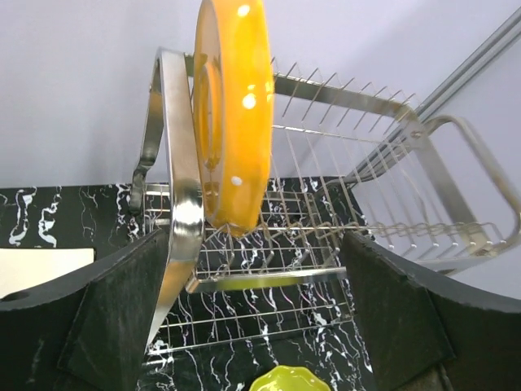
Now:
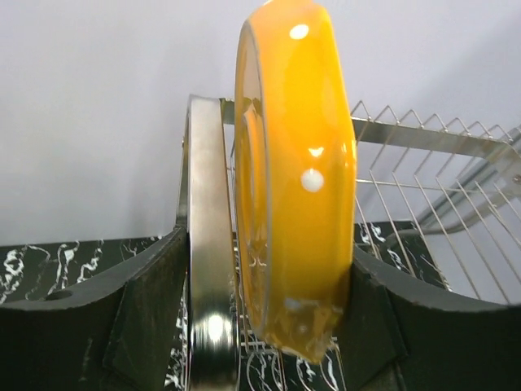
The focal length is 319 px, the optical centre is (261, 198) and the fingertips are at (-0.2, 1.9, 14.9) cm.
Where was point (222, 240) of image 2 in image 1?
[191, 149]
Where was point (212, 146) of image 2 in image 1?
[180, 87]
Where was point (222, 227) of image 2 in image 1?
[190, 141]
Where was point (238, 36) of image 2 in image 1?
[199, 6]
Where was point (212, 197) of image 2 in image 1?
[182, 122]
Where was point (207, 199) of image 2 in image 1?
[178, 123]
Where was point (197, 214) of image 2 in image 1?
[172, 132]
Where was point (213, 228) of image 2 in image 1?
[184, 141]
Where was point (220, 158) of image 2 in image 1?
[186, 96]
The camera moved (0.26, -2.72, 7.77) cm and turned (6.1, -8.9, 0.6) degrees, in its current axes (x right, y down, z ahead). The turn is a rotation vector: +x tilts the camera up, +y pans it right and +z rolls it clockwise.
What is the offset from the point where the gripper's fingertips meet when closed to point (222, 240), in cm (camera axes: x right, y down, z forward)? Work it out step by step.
In image 1: (191, 149)
Lens distortion: small
Without the rotation = (191, 149) rotated by (-6.1, 8.9, -0.6) degrees = (242, 185)
Parallax in y = 185 − 240 = -55 px
Pixels from centre = 185 − 198 = -13 px
Depth = (focal length × move down − pixels from centre × move ahead) / parallax = (319 × (-2.72) − (-13) × 7.77) / (-55) = (-867.68 − (-101.01)) / (-55) = -766.67 / (-55) = 13.9 cm
Right of the camera = (x − centre x) × depth / focal length = (222 − 261) × 13.9 / 319 = -1.7 cm
Down from the camera = (y − centre y) × depth / focal length = (240 − 198) × 13.9 / 319 = 1.8 cm
From the fingertips = (right, down, depth) − fingertips = (-1.7, 1.8, 13.9) − (-0.2, 1.9, 14.9) = (-1.5, -0.1, -1.0) cm
Between the fingers? yes
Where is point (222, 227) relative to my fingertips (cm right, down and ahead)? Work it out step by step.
In image 1: (190, 141)
Lens distortion: small
Without the rotation = (190, 141) rotated by (-6.1, 8.9, -0.6) degrees = (241, 177)
Parallax in y = 177 − 227 = -50 px
Pixels from centre = 177 − 198 = -21 px
Depth = (focal length × move down − pixels from centre × move ahead) / parallax = (319 × (-2.72) − (-21) × 7.77) / (-50) = (-867.68 − (-163.17)) / (-50) = -704.51 / (-50) = 14.1 cm
Right of the camera = (x − centre x) × depth / focal length = (222 − 261) × 14.1 / 319 = -1.7 cm
Down from the camera = (y − centre y) × depth / focal length = (227 − 198) × 14.1 / 319 = 1.3 cm
From the fingertips = (right, down, depth) − fingertips = (-1.7, 1.3, 14.1) − (-0.2, 1.9, 14.9) = (-1.5, -0.6, -0.8) cm
Between the fingers? maybe
